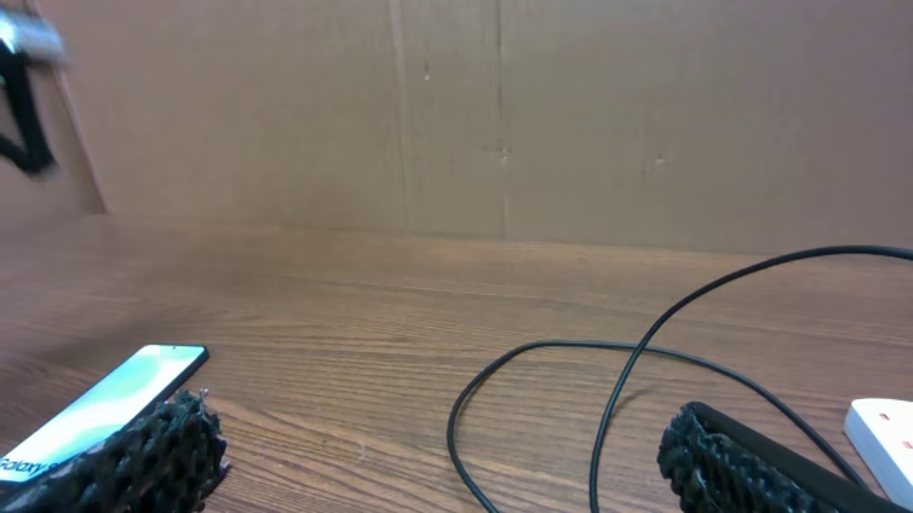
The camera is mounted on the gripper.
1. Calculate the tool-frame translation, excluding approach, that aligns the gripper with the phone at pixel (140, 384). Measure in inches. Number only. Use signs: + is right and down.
(-10.8, +7.8)
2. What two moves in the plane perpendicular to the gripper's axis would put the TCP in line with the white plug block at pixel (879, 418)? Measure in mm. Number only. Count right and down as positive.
(+265, +141)
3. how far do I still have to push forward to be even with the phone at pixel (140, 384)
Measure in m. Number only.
0.244
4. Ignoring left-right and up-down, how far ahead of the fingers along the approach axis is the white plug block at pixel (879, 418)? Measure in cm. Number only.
14.8
